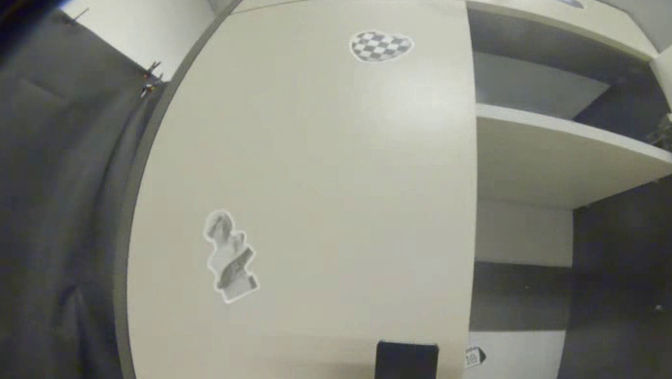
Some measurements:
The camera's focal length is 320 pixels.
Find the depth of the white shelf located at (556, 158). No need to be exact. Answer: approximately 24 centimetres
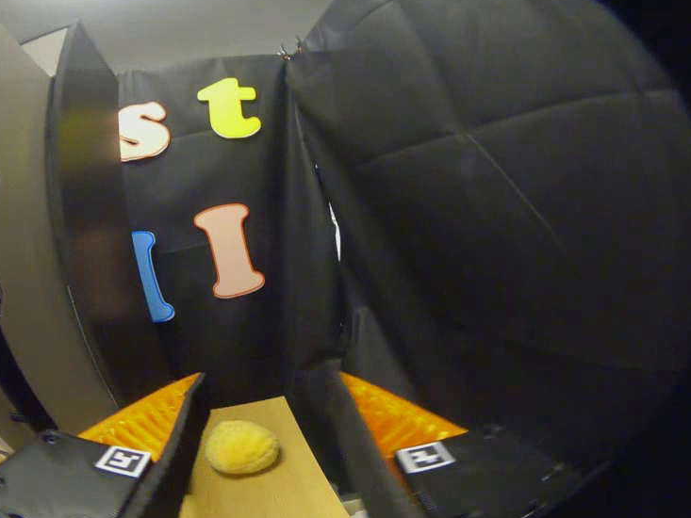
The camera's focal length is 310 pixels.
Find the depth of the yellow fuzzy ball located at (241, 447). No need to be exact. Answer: approximately 48 centimetres
